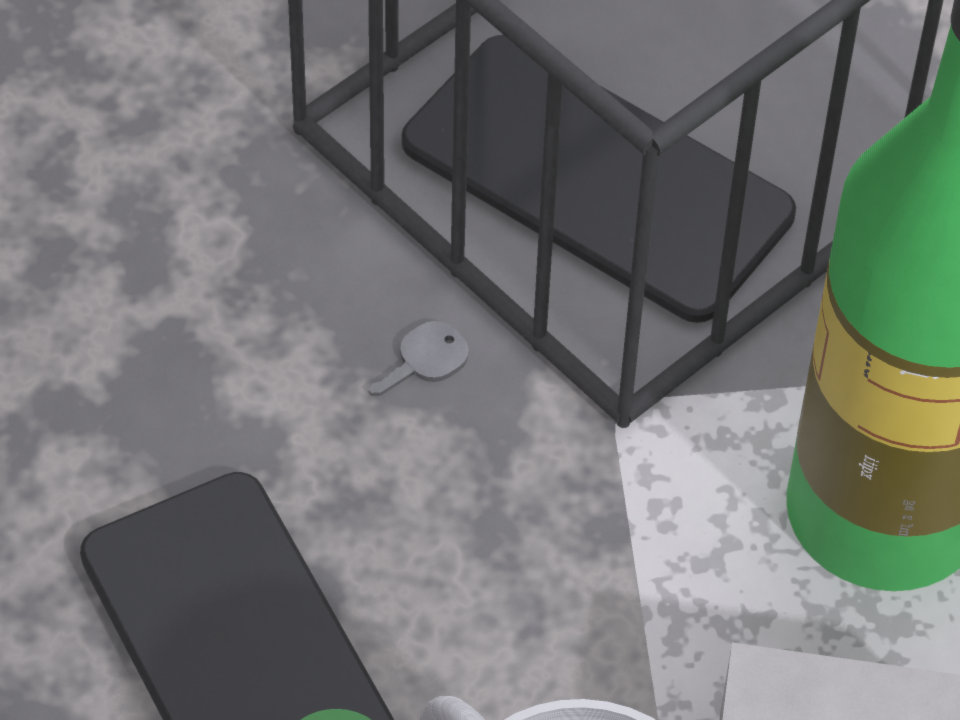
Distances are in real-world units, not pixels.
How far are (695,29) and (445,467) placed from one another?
0.242 m

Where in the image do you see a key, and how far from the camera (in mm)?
[427, 356], 1270 mm

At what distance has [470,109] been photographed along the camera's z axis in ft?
4.372

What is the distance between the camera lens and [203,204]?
4.309 ft

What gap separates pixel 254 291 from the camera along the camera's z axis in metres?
1.290

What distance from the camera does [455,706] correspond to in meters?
1.081

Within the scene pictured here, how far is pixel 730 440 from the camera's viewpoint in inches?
49.39

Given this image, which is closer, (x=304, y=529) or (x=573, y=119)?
(x=304, y=529)

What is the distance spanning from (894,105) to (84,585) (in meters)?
0.395

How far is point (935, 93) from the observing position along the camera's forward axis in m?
1.031

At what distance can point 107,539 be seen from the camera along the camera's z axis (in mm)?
1215

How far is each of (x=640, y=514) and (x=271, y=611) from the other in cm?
14.6

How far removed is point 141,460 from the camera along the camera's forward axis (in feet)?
4.083

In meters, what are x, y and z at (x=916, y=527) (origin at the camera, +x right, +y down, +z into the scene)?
(0.158, 0.061, 1.180)

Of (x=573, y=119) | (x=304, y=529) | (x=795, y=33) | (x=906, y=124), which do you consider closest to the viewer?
(x=906, y=124)

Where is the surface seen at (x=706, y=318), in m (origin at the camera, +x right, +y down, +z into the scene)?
(0.089, -0.016, 1.282)

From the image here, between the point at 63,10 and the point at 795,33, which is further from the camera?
the point at 63,10

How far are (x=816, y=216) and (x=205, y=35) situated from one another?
0.914ft
